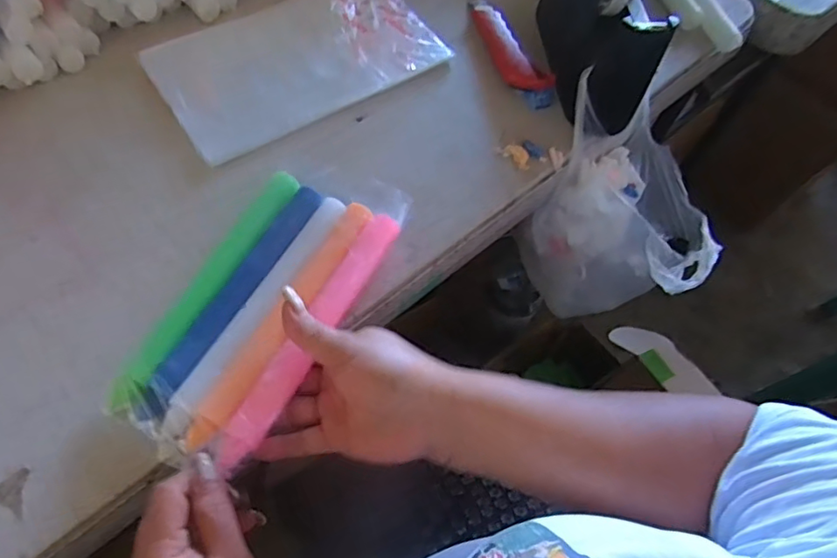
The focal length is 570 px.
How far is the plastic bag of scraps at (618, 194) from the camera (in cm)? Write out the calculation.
Opposite edges: (588, 68), (694, 289)
Real size: about 23.9 cm
Apparent size = sqrt((694 - 588)^2 + (289 - 68)^2) = 245 px
Depth = focal length * real size / apparent size = 570 * 23.9 / 245 = 55.6 cm
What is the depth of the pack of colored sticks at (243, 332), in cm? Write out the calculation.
Opposite edges: (370, 184), (174, 462)
Real size: about 23.3 cm
Apparent size = sqrt((370 - 174)^2 + (462 - 184)^2) = 340 px
Depth = focal length * real size / apparent size = 570 * 23.3 / 340 = 39.1 cm
